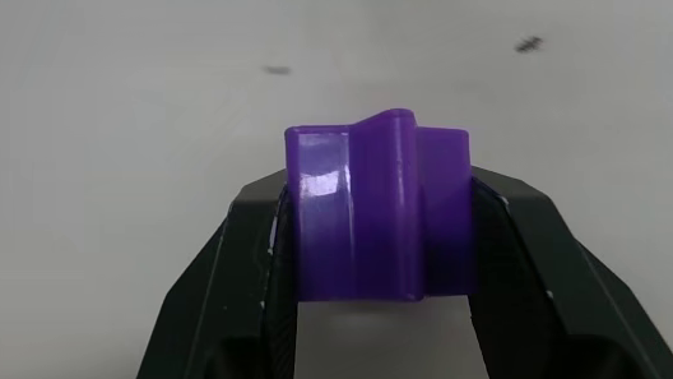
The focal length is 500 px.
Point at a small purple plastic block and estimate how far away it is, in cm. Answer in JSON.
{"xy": [381, 183], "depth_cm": 7.8}
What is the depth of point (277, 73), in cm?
12.3
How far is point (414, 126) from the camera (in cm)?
7.9
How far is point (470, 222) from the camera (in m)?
0.082
